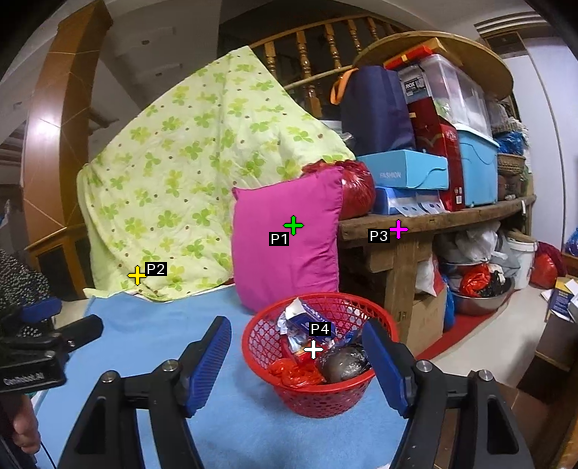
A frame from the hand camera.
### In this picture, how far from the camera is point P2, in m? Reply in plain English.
By my estimate, point P2 is 0.92 m from the camera.

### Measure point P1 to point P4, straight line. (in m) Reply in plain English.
The straight-line distance between point P1 and point P4 is 0.26 m.

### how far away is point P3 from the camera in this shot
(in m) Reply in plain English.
The estimated depth of point P3 from the camera is 0.55 m.

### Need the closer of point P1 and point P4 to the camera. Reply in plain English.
Of point P4 and point P1, the one nearer the lens is point P4.

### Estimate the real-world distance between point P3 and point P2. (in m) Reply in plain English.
Straight-line distance, point P3 to point P2: 1.09 m.

